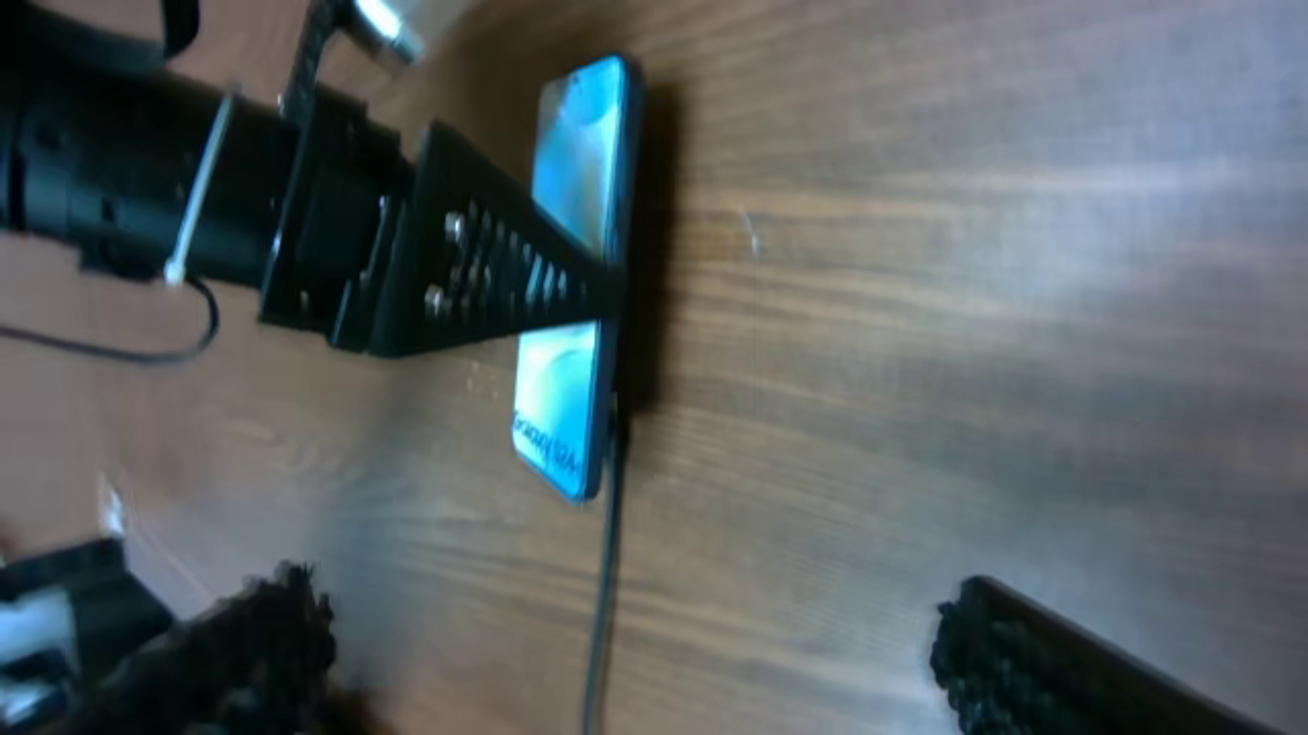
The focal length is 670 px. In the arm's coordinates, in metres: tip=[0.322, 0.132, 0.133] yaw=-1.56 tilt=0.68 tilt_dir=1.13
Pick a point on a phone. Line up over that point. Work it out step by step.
Phone: pixel (587, 119)
Spot straight below the gripper: (917, 421)
Gap right in the image ≈ -0.110 m
Gap up in the image ≈ 0.099 m
Image right, in the arm's axes = (cos(yaw), sin(yaw)) = (cos(-1.56), sin(-1.56)) = (0.011, -1.000)
Image up, in the arm's axes = (-sin(yaw), cos(yaw)) = (1.000, 0.011)
Move = gap right · image right + gap up · image up = -0.110 · (0.011, -1.000) + 0.099 · (1.000, 0.011) = (0.098, 0.111) m
New position = tip + move = (0.322, 0.132) + (0.098, 0.111) = (0.420, 0.243) m
Length of the move = √(0.098² + 0.111²) = 0.148 m
Already lined up (within 0.02 m)? 0.148 ≥ 0.02, so no
